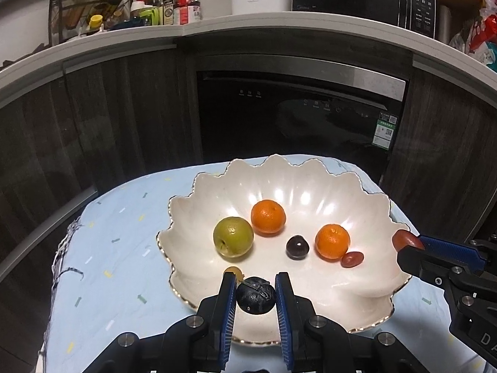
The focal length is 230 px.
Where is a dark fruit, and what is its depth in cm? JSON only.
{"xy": [255, 299], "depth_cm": 10.7}
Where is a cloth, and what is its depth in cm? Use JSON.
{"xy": [110, 265], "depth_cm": 25.9}
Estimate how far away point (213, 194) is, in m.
0.31
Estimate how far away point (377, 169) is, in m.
0.49
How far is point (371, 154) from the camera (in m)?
0.48
